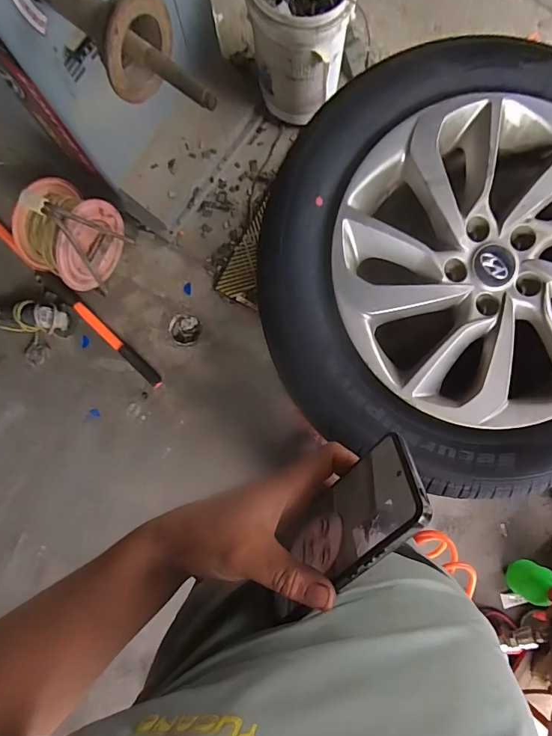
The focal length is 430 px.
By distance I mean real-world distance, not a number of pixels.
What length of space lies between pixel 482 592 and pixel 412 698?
134.5 centimetres

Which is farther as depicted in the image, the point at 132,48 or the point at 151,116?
the point at 151,116

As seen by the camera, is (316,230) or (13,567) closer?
(316,230)

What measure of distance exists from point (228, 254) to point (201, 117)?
0.418 meters

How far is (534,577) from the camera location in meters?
1.161

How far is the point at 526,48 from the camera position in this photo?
680 mm

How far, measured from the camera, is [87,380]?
5.090 ft

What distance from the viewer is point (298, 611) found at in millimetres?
297

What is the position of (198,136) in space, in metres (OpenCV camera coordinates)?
(-0.234, -0.712, 1.609)

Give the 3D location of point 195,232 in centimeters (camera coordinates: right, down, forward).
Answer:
(-25.5, -42.3, 161.4)

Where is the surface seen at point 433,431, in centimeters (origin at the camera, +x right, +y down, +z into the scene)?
(21.8, 9.3, 56.7)

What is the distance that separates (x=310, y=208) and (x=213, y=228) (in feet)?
3.435

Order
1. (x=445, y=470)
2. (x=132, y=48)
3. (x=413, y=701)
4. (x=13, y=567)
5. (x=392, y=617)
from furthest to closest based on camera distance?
(x=13, y=567), (x=132, y=48), (x=445, y=470), (x=392, y=617), (x=413, y=701)

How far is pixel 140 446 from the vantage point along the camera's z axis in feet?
4.866

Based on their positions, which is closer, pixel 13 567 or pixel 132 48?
pixel 132 48

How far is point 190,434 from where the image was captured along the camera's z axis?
1.536 meters

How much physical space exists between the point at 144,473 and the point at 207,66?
1301 mm

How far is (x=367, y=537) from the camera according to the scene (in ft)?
0.842

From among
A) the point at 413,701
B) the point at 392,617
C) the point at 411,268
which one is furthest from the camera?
the point at 411,268

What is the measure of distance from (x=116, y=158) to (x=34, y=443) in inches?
37.17

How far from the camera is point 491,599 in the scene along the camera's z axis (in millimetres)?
1259

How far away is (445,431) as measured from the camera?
0.566 meters

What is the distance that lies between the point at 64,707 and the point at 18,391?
58.39 inches
